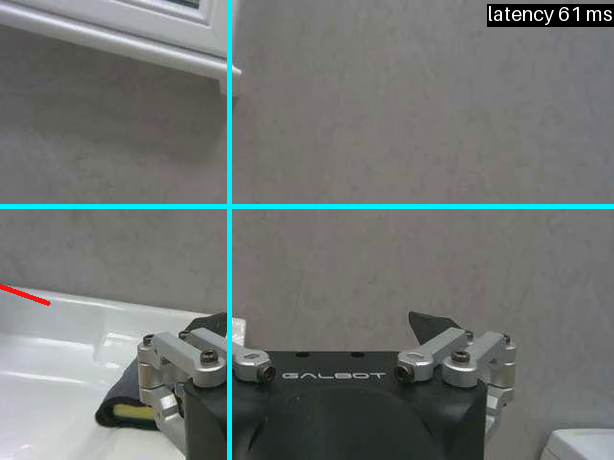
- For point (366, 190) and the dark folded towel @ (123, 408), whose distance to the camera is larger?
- Point (366, 190) is the farther one.
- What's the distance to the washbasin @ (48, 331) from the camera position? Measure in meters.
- Around 0.570 metres.
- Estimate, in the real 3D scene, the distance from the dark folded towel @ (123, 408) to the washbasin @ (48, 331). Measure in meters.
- Around 0.250 metres.
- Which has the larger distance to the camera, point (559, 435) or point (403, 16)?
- Point (559, 435) is farther.
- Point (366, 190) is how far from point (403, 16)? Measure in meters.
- Best guess: 0.293 metres.
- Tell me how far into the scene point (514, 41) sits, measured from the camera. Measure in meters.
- I'd estimate 0.651 metres.
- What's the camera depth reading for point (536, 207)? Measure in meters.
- It's about 0.706 metres away.
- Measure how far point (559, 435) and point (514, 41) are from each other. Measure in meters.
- It comes to 0.777 metres.
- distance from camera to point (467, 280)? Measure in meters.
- Roughly 0.707 metres from the viewpoint.
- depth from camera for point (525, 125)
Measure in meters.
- It's about 0.678 metres away.
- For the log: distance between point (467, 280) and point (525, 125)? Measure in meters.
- I get 0.305 metres.
